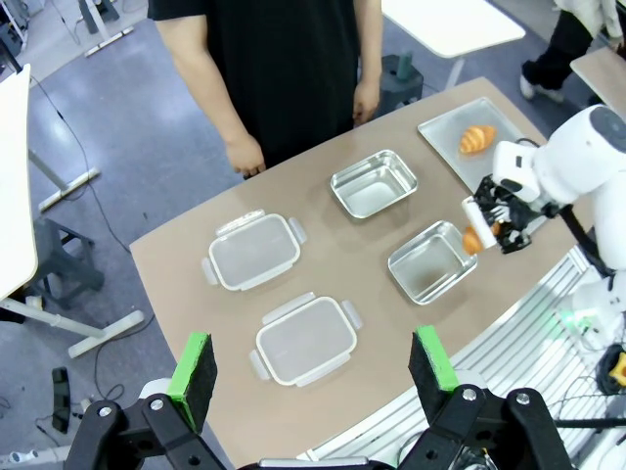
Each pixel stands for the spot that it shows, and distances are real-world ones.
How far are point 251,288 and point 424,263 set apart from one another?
384 mm

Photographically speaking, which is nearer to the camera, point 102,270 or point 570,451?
point 570,451

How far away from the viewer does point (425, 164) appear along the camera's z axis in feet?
2.860

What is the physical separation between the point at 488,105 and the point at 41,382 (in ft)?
7.997

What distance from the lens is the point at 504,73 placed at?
2.236 m

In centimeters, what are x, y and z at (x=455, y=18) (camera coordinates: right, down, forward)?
(58.2, -90.6, 116.8)

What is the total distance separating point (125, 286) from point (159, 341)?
353 mm

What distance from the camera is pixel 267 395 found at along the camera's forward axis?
664mm

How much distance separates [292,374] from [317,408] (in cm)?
8.6

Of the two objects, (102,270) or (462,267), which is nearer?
(462,267)

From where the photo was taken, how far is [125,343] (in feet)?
5.111

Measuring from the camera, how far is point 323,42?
0.681 meters

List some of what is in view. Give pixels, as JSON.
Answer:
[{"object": "held bread", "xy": [472, 238]}]

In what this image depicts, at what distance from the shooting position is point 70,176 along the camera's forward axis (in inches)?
74.72

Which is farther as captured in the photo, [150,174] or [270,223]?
[150,174]

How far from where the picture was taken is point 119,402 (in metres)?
1.442

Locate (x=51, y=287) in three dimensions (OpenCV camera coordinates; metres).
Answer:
(-1.498, 0.269, 1.634)

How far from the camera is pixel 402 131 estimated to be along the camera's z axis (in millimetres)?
912
